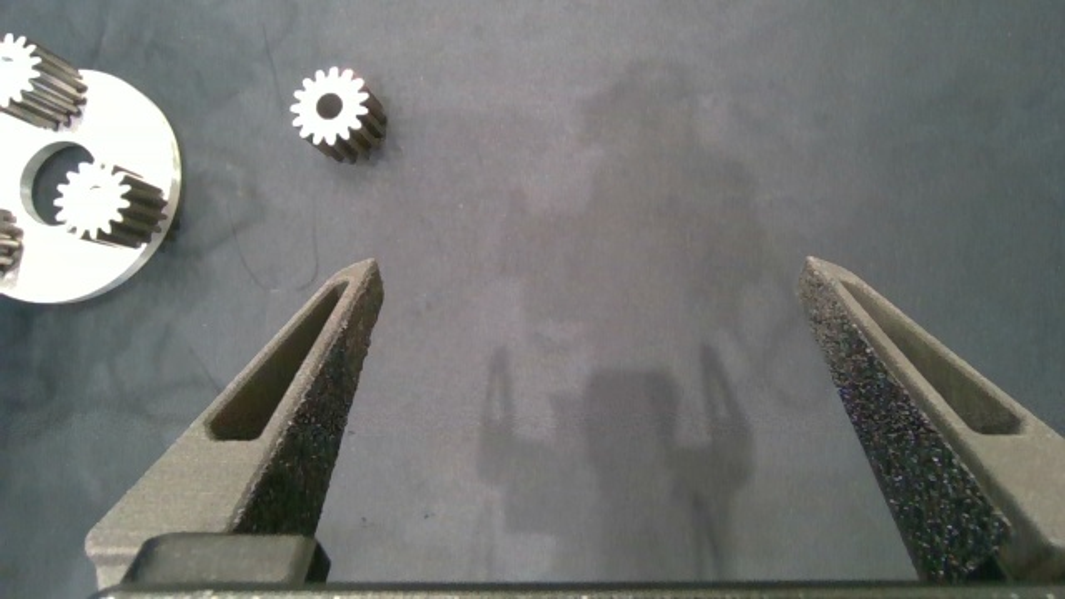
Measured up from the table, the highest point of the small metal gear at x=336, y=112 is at 2.7 centimeters.
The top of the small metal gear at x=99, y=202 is 3.3 centimeters above the table.
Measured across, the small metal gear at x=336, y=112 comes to 4.2 centimeters.
